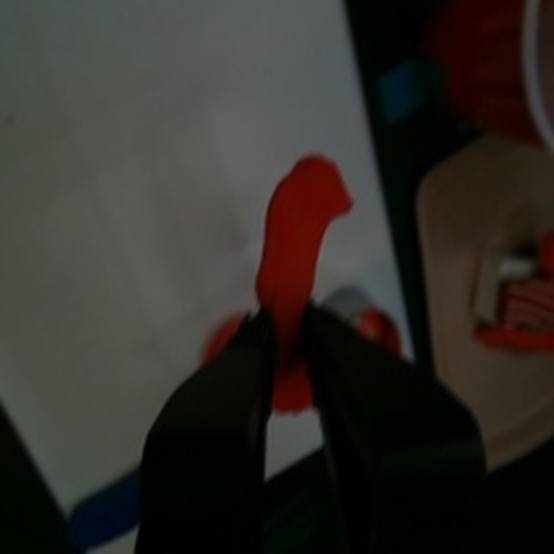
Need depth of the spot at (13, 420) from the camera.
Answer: approx. 24.5 centimetres
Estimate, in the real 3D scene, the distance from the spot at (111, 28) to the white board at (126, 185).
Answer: approx. 6.6 centimetres
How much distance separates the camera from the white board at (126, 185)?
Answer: approx. 23.4 centimetres
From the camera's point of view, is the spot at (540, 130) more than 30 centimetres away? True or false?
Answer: false
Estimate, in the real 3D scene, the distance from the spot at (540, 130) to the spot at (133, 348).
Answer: approx. 23.8 centimetres
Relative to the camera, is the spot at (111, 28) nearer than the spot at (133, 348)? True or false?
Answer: true
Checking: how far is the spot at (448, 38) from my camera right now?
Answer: approx. 22.3 centimetres
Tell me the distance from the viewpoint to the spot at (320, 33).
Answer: approx. 24.4 centimetres
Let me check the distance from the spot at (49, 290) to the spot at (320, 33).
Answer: approx. 20.6 centimetres
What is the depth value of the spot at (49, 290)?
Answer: approx. 23.5 centimetres
